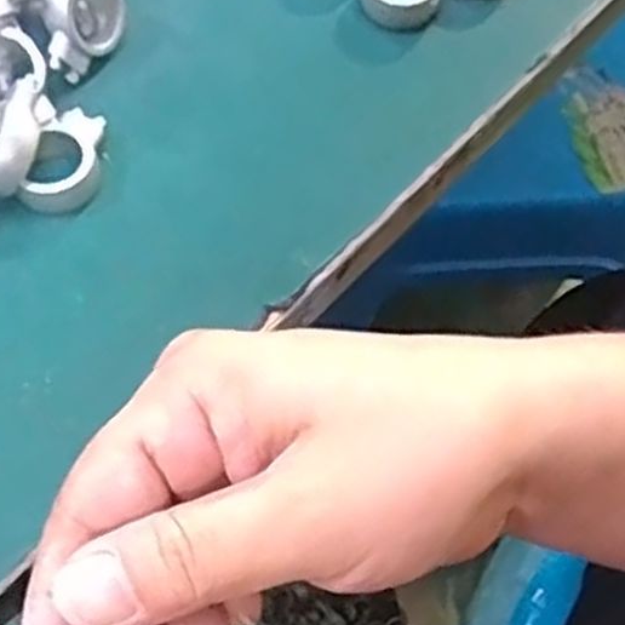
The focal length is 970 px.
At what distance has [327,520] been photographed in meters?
0.180

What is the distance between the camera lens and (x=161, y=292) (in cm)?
27.9

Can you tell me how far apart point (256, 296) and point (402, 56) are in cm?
10.3

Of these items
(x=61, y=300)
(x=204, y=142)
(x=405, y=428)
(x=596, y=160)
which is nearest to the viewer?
(x=405, y=428)

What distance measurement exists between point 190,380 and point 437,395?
50 mm

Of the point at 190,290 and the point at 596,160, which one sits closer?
the point at 190,290

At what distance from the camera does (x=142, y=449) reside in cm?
19.4

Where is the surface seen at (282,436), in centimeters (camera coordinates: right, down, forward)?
(-0.6, 2.5, 19.0)

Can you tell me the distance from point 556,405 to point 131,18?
20.2 centimetres

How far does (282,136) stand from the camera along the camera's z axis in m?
0.307

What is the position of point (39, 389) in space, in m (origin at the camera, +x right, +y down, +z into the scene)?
(-0.073, 0.021, 0.259)

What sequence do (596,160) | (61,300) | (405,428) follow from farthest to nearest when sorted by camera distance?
(596,160) → (61,300) → (405,428)

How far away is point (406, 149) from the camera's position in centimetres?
30.7

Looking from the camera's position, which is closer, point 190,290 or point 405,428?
point 405,428

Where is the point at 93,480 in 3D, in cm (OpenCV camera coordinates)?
(-4.5, 3.4, 19.5)

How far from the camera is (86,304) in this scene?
0.905 ft

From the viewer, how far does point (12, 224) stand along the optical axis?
0.950 feet

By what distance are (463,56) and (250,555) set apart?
20.3 cm

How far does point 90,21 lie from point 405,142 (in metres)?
0.107

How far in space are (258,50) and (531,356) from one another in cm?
16.1

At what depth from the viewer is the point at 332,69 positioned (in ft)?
1.061

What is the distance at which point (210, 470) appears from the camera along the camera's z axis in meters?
0.197

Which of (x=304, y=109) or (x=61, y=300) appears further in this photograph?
(x=304, y=109)
